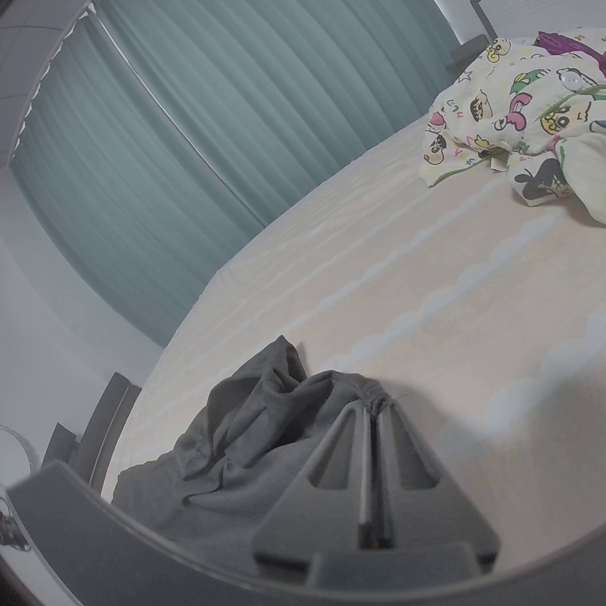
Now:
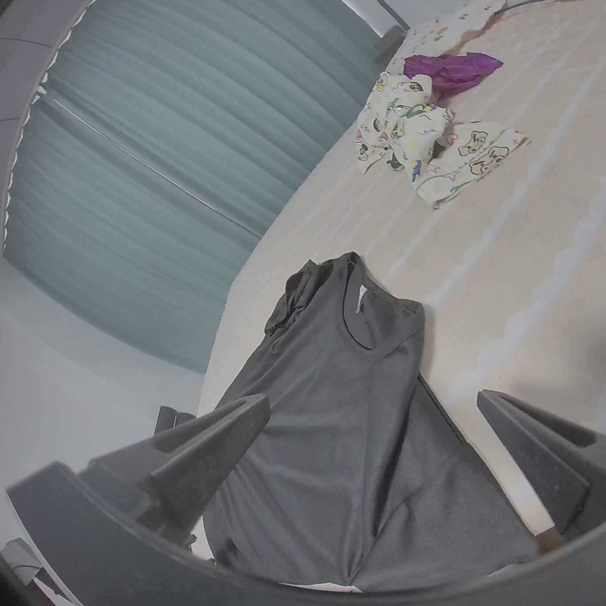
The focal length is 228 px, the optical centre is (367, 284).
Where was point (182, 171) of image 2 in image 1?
[200, 128]
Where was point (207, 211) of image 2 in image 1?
[214, 180]
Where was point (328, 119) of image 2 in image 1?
[379, 118]
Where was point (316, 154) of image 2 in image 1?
[355, 150]
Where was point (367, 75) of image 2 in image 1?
[435, 83]
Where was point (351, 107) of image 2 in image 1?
[409, 113]
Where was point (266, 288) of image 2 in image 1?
[223, 317]
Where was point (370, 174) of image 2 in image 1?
[445, 192]
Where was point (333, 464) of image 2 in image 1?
out of view
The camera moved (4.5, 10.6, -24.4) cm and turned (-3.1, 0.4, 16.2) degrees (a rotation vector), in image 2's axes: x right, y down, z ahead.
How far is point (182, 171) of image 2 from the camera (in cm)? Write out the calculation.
Same point in image 1: (200, 128)
Lens distortion: too large to triangulate
Estimated depth ~ 115.7 cm
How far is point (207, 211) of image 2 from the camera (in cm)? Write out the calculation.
Same point in image 1: (214, 180)
Lens distortion: too large to triangulate
Estimated depth ~ 135.8 cm
